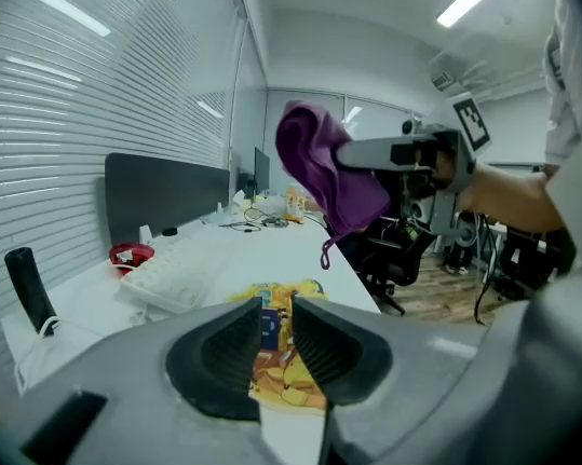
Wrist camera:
what is distance between the office chair at pixel (408, 249) and the point at (259, 168)
Answer: 136.4 centimetres
Taking the cloth at pixel (326, 172) as the closer one, how much farther is the office chair at pixel (408, 249)?
Answer: 91.0 centimetres
Tell me the distance from the viewpoint to the point at (191, 228).
Answer: 57.1 centimetres
The point at (168, 314) and the cloth at pixel (326, 172): distance?
Answer: 28.1 centimetres
Along the camera's depth axis, how much farther is the point at (288, 210) than the point at (325, 317)?
Answer: 78.4 centimetres
Next, the distance between the point at (325, 317) and the point at (254, 70).
Answer: 217.0 centimetres
Which is the more distant of the point at (168, 314) and the point at (254, 70)?
Answer: the point at (254, 70)
Looking from the camera, how much further away is the point at (366, 79) than the point at (259, 168)?
Answer: 52.4 centimetres
